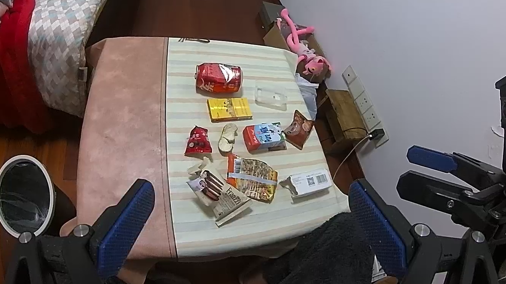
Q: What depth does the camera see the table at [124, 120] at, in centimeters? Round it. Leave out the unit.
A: 46
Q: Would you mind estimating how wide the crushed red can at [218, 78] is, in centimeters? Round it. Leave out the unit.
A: 8
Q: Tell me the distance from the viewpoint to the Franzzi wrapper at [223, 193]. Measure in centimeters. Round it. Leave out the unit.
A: 40
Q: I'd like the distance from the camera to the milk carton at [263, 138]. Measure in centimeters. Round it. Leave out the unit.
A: 52
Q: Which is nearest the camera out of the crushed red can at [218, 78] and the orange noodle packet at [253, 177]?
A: orange noodle packet
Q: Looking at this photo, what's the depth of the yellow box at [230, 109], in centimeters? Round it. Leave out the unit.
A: 56
